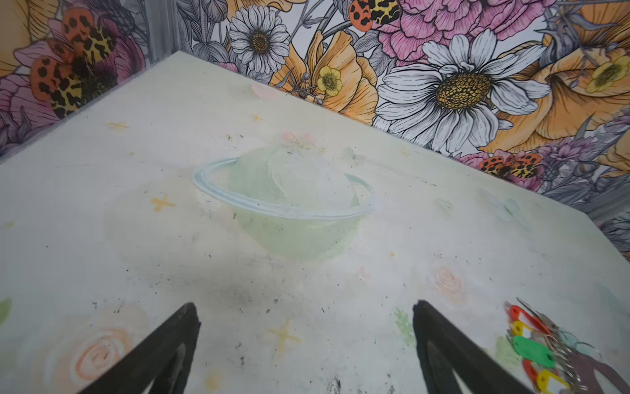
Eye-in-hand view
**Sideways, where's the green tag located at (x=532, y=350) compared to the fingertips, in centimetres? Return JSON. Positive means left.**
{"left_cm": -29.0}

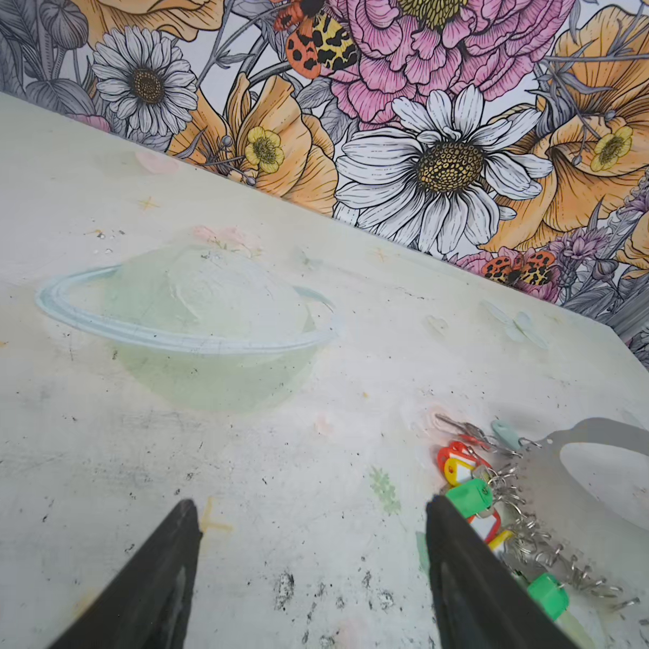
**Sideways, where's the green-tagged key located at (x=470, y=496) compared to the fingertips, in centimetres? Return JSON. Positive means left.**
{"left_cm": -13.2}

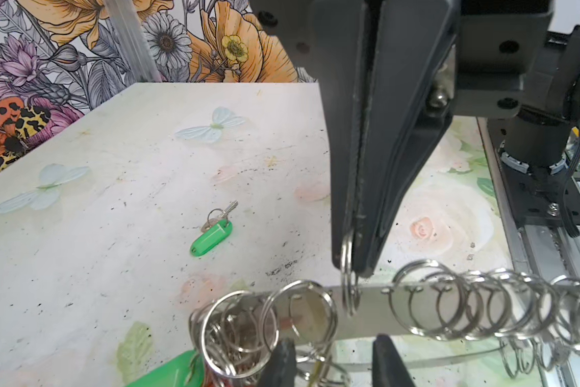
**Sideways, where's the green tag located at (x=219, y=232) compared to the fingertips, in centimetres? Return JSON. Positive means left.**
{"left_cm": 12.1}

